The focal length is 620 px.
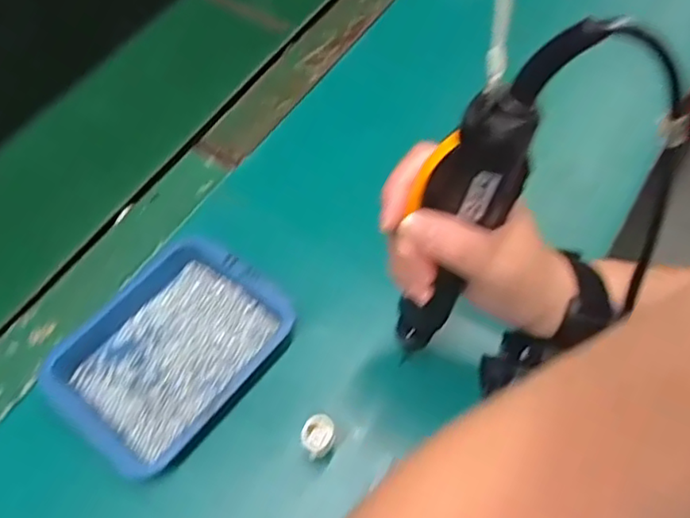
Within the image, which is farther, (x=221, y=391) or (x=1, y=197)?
(x=1, y=197)

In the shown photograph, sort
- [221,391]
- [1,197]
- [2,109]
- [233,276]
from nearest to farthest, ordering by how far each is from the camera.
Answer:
1. [221,391]
2. [233,276]
3. [1,197]
4. [2,109]

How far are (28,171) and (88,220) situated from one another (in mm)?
65

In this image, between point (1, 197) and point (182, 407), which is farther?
point (1, 197)

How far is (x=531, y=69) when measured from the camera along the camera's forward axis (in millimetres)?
237

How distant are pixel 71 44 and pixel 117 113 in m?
0.23

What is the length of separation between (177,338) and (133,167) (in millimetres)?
215

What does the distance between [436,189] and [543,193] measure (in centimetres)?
26.4

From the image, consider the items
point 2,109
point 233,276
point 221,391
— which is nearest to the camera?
point 221,391

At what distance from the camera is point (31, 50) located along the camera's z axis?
739 mm

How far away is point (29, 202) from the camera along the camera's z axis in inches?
22.03

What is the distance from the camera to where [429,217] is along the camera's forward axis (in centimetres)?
29.0

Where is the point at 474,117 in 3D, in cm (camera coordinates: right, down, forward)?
(5.3, -5.7, 25.3)

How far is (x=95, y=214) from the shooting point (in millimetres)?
590

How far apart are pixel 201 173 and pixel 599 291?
1.138 ft

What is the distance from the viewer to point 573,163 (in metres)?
0.53

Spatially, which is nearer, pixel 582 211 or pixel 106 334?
pixel 106 334

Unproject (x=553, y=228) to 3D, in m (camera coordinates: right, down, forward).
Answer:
(0.189, -0.028, 0.559)

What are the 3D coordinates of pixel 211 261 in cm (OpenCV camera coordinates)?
(-10.3, 0.2, 48.1)

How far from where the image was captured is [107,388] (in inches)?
17.48

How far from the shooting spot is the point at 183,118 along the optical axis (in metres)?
0.61

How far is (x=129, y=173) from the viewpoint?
59.7 centimetres

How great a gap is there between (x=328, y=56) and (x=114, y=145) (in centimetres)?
22.1
